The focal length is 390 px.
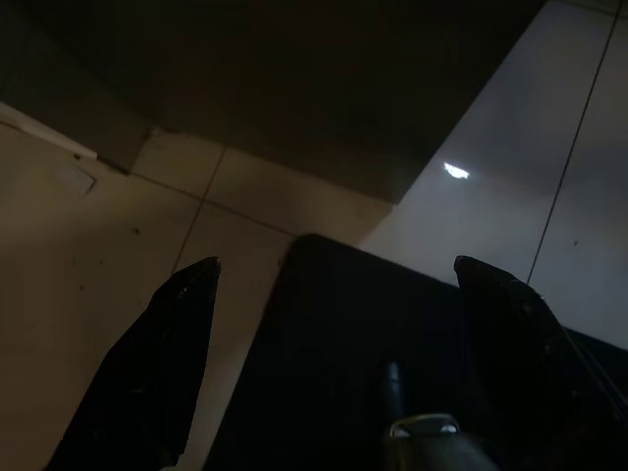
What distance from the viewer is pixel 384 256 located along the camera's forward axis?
70.7cm

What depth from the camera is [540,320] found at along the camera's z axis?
0.250 feet

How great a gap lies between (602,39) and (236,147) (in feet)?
2.41

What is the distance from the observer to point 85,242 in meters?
0.78

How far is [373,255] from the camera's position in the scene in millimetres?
709

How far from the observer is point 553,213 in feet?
2.30

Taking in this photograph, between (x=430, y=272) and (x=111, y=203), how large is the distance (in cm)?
62.8

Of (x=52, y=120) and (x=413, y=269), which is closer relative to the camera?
(x=52, y=120)

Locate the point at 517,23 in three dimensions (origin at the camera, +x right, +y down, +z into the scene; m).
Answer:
(0.110, -0.115, 0.210)

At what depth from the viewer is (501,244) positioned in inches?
27.46

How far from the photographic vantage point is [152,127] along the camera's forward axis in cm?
77.7

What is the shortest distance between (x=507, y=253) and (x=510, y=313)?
26.94 inches

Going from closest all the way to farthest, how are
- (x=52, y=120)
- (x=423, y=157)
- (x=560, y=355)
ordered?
1. (x=560, y=355)
2. (x=423, y=157)
3. (x=52, y=120)

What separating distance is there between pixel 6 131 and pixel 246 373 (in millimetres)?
708

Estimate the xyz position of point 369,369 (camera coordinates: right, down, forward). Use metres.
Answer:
(0.095, 0.230, 0.681)

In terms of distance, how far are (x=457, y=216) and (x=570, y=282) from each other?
224 millimetres

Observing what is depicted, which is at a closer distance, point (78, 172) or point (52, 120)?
point (52, 120)

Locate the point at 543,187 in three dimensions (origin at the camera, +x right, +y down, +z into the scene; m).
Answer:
(0.416, -0.089, 0.710)

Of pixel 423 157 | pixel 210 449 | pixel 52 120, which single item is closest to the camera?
pixel 423 157

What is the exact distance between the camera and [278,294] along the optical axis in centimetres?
71.7

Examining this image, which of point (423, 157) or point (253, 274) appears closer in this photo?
point (423, 157)

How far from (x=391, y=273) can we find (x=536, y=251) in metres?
0.26

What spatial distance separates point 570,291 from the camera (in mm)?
679
